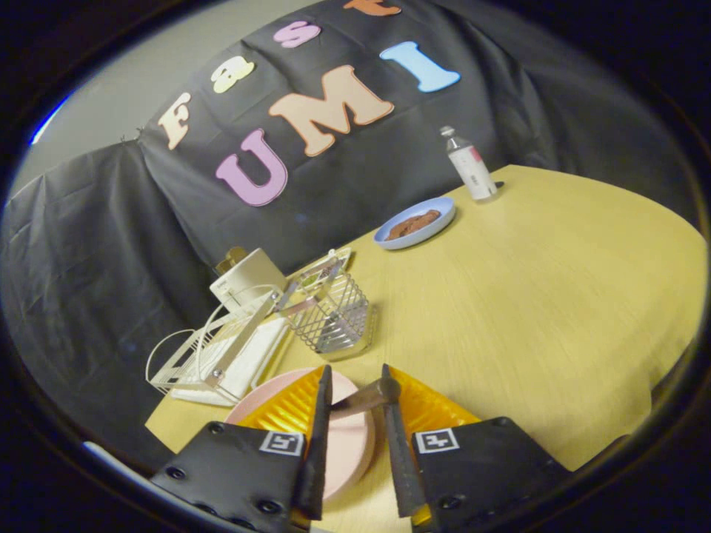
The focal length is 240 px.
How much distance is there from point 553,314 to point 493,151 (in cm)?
69.1

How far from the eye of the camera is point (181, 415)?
338 millimetres

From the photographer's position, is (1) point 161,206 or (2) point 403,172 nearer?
(2) point 403,172

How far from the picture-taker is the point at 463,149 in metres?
0.385

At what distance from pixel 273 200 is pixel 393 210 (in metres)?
0.474

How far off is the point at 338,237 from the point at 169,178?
3.308 ft

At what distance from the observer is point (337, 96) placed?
0.645 meters

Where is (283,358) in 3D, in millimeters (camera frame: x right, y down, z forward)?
(-121, 174, 363)

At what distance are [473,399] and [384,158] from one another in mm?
798

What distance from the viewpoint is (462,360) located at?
177 mm

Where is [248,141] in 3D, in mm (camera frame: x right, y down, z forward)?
(-437, -590, 797)

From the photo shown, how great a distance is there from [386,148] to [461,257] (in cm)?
58.9

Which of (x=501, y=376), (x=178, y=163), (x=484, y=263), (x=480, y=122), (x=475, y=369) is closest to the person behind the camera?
(x=501, y=376)

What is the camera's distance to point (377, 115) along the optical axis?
2.164ft

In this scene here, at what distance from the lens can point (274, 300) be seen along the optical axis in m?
0.410

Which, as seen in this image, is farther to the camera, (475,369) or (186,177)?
(186,177)

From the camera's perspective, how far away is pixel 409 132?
2.178ft

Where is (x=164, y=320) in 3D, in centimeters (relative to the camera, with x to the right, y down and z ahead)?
(-83.9, 25.9, 78.8)

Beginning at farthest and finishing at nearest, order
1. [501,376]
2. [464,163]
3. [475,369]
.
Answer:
1. [464,163]
2. [475,369]
3. [501,376]

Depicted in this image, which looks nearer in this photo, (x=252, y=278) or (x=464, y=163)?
(x=464, y=163)

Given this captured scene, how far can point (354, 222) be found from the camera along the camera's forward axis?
87.6 centimetres

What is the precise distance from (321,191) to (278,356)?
67.9cm

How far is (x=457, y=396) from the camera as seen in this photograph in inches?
5.81
